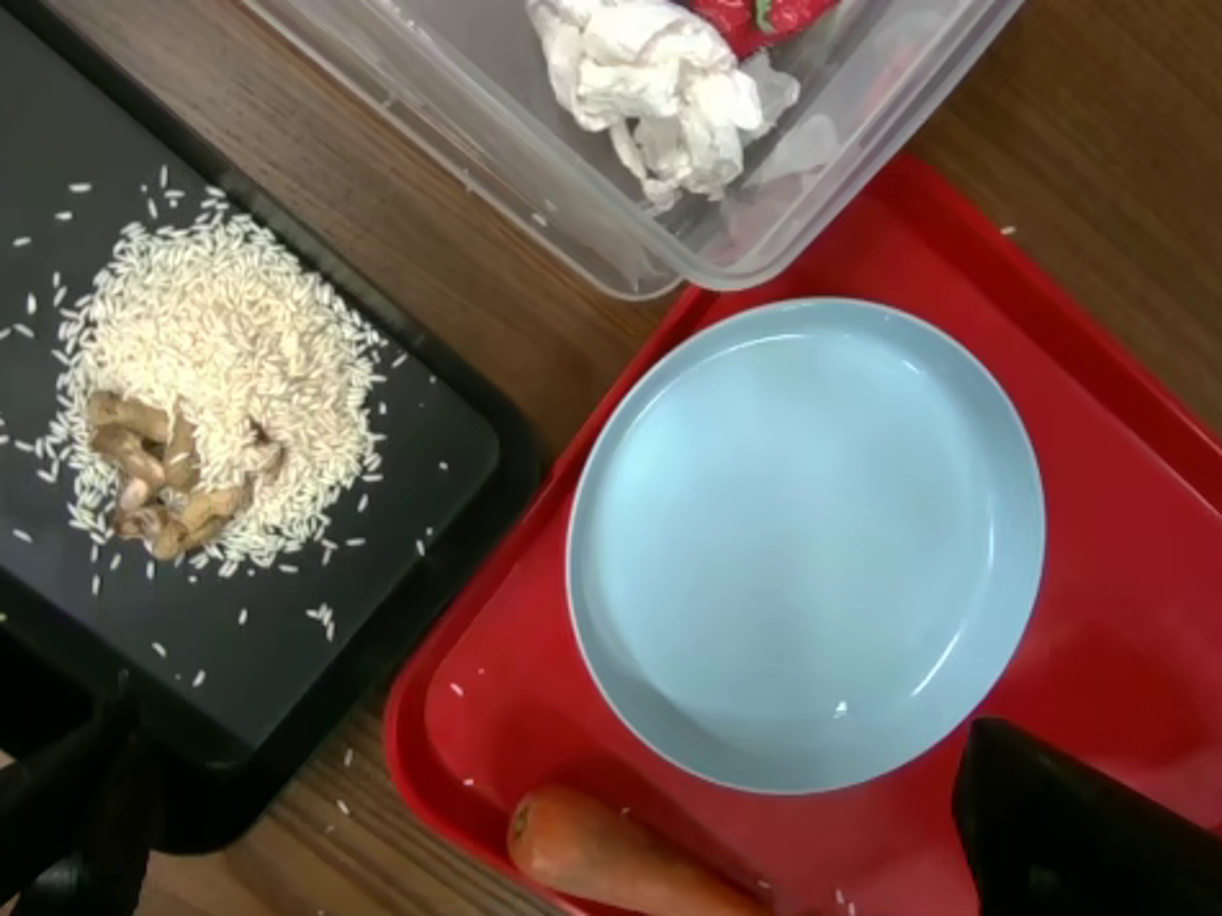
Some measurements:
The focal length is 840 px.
> what is distance between the light blue plate near x=806, y=536 and the carrot near x=618, y=858
Round it. Spell it out.
fourteen centimetres
> Hey, how wide's the light blue plate? Round it. Spell it out.
eighteen centimetres
> Give me the depth of the light blue plate. Round it. Spell it out.
thirty-two centimetres
